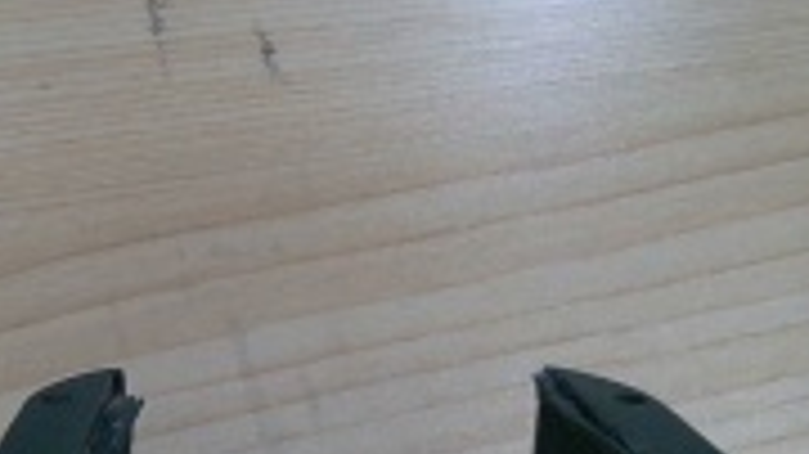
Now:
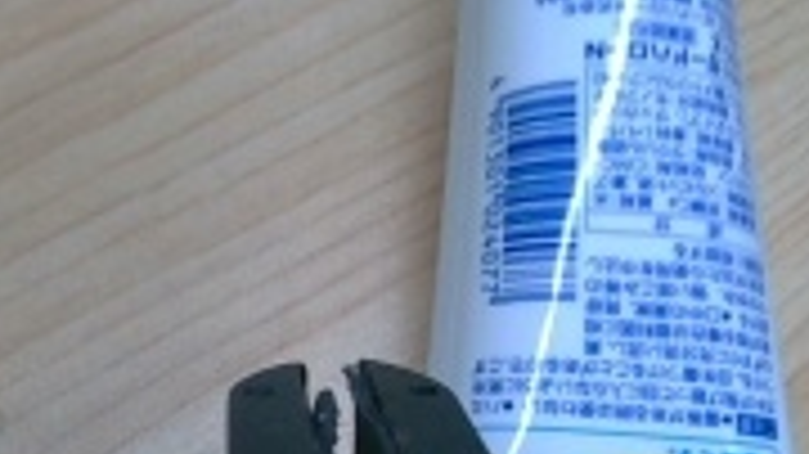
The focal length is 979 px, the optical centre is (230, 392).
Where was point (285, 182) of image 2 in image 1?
[751, 359]
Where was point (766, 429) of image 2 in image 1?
out of view
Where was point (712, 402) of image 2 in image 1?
out of view
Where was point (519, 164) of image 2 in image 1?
out of view
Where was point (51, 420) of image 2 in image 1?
out of view
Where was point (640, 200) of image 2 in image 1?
out of view
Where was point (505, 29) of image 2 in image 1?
out of view
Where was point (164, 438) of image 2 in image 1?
out of view
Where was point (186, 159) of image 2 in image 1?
[652, 312]
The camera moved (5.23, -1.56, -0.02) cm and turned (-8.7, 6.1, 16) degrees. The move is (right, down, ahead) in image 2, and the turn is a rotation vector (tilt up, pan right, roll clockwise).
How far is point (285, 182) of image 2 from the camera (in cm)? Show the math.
In image 1: (751, 359)
Lens distortion: small
With the camera's turn undone = (751, 359) rotated by (8.7, -6.1, -16) degrees = (588, 89)
Disparity in x = 588 - 285 = 303 px
Pixels from centre = 588 - 230 = 358 px
Depth = (focal length · move right - pixels from centre · move ahead) / disparity = (979 · 5.23 - 358 · (-0.02)) / 303 = (5120.17 - (-7.16)) / 303 = 5127.33 / 303 = 16.9 cm
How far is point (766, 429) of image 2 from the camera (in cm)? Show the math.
In image 1: out of view, so can't triangulate
Depth by eye ≈ 12.5 cm
